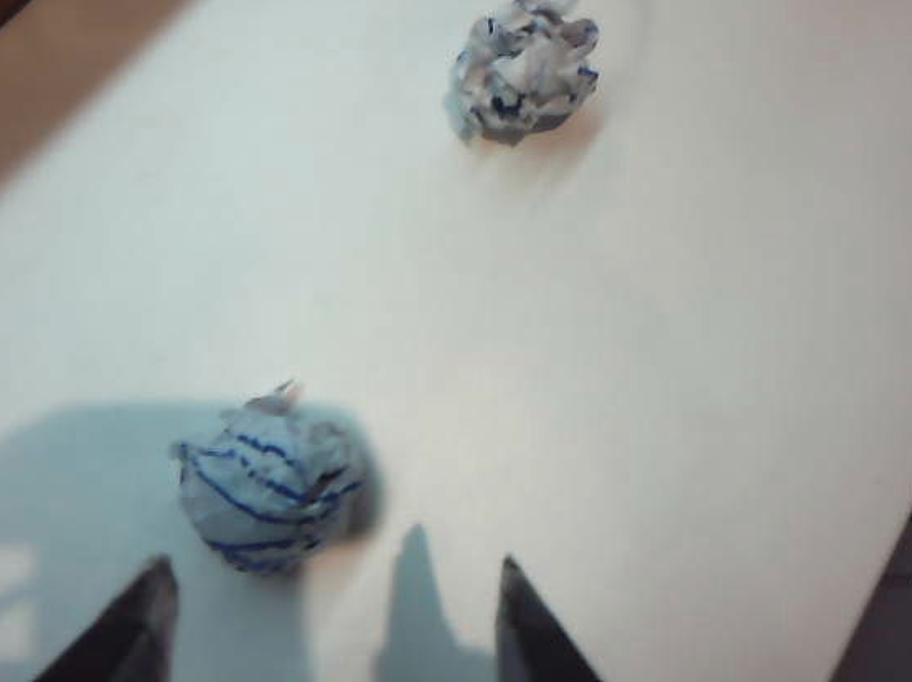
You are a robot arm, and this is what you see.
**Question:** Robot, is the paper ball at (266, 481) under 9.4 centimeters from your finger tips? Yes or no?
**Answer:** yes

